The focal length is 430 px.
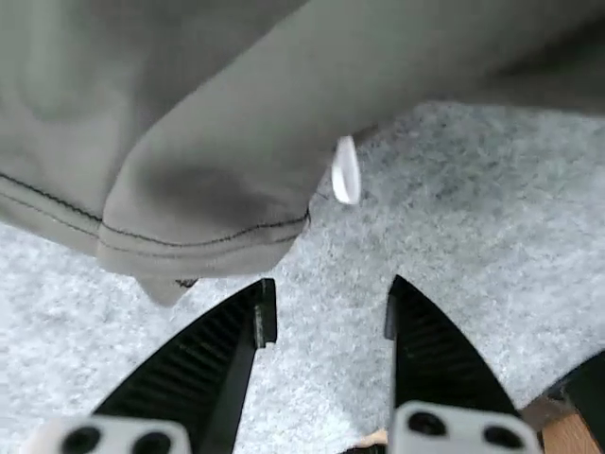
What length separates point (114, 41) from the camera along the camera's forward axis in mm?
117

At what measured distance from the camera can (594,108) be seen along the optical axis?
0.455ft

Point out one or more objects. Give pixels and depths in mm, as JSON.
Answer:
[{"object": "small white tag", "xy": [346, 169], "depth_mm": 144}]

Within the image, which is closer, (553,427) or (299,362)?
(299,362)

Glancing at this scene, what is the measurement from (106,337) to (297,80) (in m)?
0.14

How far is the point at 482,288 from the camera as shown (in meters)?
0.18

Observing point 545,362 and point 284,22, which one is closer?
point 284,22

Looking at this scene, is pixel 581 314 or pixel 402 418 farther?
pixel 581 314

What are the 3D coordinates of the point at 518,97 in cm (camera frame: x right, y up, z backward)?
(7.1, 3.9, -13.6)

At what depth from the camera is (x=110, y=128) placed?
131 millimetres

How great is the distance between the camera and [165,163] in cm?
13.3

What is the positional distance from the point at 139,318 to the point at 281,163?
94 mm

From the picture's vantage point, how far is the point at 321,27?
0.372ft

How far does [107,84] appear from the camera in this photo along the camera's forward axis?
12.4cm

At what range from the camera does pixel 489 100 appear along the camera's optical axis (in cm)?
13.7

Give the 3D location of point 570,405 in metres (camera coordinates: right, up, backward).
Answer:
(0.147, -0.096, -0.226)

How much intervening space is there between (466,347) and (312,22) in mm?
90

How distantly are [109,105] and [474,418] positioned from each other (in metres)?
0.12
